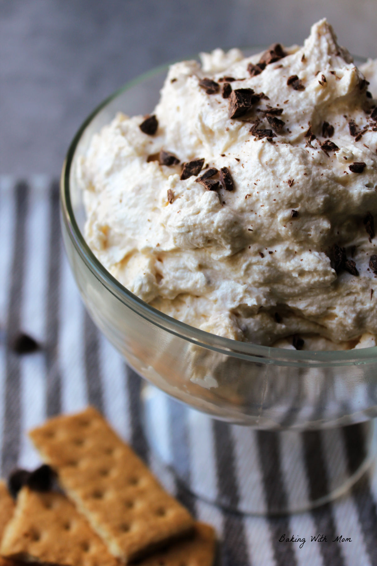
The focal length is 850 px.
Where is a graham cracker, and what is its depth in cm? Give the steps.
Pixel: (110, 485)
Endpoints: (50, 420), (163, 543)
Size in the image = sqrt((163 - 50)**2 + (543 - 420)**2) = 167 px
Physical size ~ 5.6 cm
Depth = focal length * physical size / size in the image = 850 * 5.6 / 167 = 28.5 cm
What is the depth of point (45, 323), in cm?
33.8
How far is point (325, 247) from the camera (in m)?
0.234
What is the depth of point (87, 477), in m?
0.286
